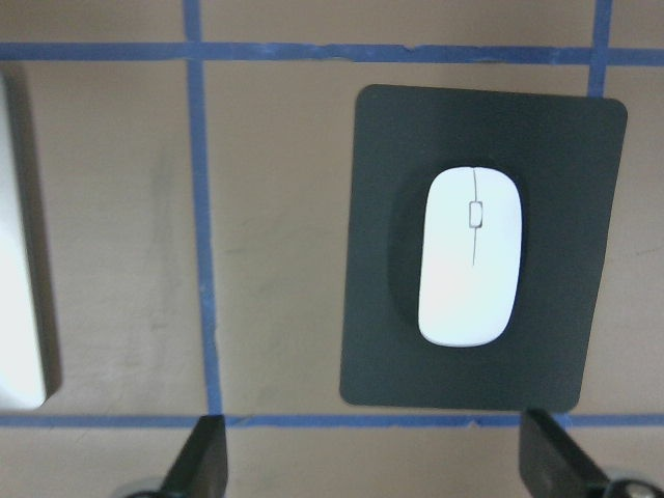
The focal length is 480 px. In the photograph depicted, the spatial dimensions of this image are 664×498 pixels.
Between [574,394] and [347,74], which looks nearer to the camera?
[347,74]

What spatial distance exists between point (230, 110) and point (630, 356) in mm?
306

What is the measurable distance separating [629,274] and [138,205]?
1.034 ft

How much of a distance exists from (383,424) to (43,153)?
27.7cm

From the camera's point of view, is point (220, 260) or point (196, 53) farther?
point (220, 260)

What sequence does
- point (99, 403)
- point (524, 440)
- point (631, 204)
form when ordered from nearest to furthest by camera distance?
point (524, 440) → point (631, 204) → point (99, 403)

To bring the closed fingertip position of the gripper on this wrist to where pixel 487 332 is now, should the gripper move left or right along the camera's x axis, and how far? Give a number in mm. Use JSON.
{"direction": "right", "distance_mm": 83}

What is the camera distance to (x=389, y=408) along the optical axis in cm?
32.9

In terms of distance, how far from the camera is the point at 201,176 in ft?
0.96

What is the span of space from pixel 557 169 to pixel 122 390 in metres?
0.31

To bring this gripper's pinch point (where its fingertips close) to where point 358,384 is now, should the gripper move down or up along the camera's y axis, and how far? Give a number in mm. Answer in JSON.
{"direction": "down", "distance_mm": 32}

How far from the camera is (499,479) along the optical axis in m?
0.34

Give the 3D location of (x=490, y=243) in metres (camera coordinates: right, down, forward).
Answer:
(0.092, -0.004, 0.283)

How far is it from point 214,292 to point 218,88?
0.12 meters

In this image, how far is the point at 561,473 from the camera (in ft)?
0.39

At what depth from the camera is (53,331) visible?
12.22 inches

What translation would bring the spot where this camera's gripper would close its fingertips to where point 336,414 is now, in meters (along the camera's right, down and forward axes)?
(-0.010, 0.054, 0.168)

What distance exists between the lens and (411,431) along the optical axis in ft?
1.09

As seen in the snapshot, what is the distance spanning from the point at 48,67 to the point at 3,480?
11.03 inches

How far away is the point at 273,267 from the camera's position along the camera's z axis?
12.04 inches

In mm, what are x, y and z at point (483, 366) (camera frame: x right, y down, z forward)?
(101, 78, 323)

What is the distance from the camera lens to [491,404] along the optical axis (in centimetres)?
32.9

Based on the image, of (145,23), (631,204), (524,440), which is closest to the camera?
(524,440)

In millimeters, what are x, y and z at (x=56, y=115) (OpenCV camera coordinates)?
(-163, -80, 283)

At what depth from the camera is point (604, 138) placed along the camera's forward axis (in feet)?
0.96

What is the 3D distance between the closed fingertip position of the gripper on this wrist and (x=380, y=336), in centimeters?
15.8
